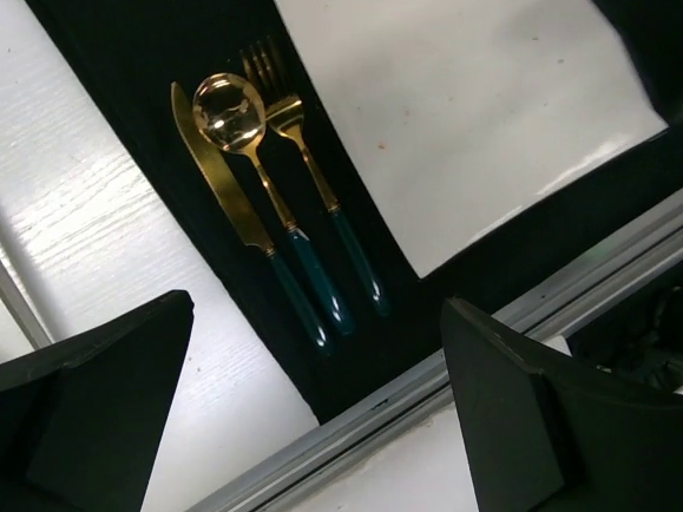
Relative to the camera, the spot at pixel column 396, row 0 sits at a depth of 275 millimetres.
Relative to the camera, the spot at pixel column 437, row 398 sits at a depth of 359 millimetres.
Relative to the camera, the spot at pixel column 362, row 227 sits at a depth of 308 millimetres.
Relative to the camera, the spot at pixel column 281, row 395 sits at a depth of 329 millimetres.
Relative to the camera, the spot at pixel column 606, row 227 sits at a depth of 352 millimetres.
